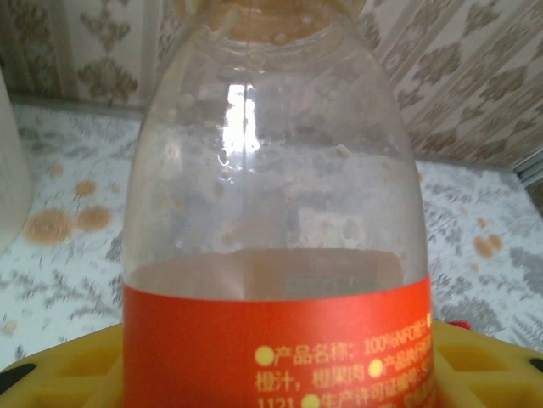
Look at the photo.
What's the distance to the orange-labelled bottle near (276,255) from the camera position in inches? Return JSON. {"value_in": 1.9}
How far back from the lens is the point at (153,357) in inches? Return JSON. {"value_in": 2.0}
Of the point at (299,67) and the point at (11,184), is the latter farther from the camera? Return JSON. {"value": true}
